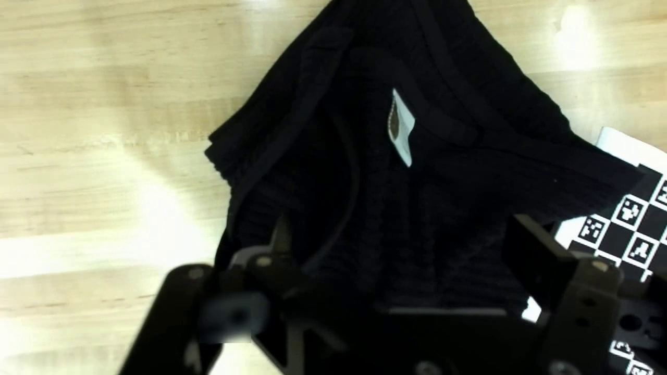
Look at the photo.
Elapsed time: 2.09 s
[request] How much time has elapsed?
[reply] The elapsed time is 2.09 s.
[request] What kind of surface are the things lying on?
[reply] A light wooden surface
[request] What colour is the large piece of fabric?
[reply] The fabric is black.
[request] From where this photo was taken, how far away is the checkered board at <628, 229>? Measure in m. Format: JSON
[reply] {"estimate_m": 0.274}
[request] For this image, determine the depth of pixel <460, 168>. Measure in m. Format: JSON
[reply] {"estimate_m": 0.260}
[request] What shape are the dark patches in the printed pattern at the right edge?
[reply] Square
